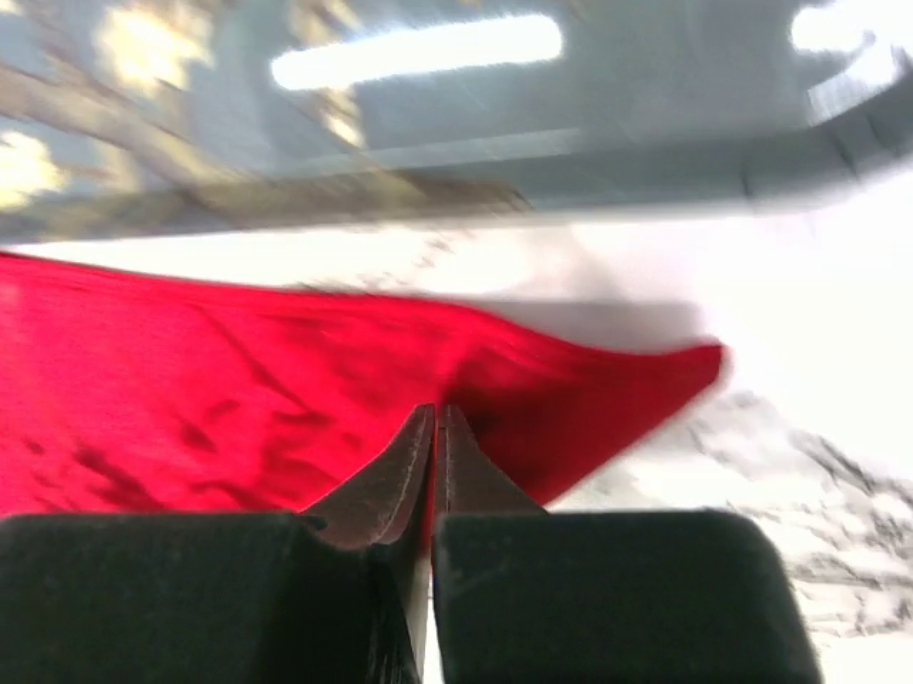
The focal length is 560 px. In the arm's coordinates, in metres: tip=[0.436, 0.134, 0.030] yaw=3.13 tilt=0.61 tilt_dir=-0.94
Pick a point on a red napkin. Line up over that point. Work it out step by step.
Red napkin: at (157, 392)
Going straight down, the gripper lands at: (450, 404)
Gap right in the picture ≈ -0.119 m
Gap up in the picture ≈ -0.019 m (as if seen from straight overhead; perspective puts the point's pixel above the landing spot)
Picture right, in the arm's axes = (cos(yaw), sin(yaw)) = (cos(3.13), sin(3.13)) = (-1.000, 0.012)
Picture up, in the arm's axes = (-sin(yaw), cos(yaw)) = (-0.012, -1.000)
Move = gap right × picture right + gap up × picture up = -0.119 × (-1.000, 0.012) + (-0.019) × (-0.012, -1.000) = (0.119, 0.018) m
Target = tip + move = (0.436, 0.134) + (0.119, 0.018) = (0.555, 0.152) m
Distance to move = √(0.119² + 0.018²) = 0.120 m
Lined up before moving (within 0.02 m)? 0.120 ≥ 0.02, so no
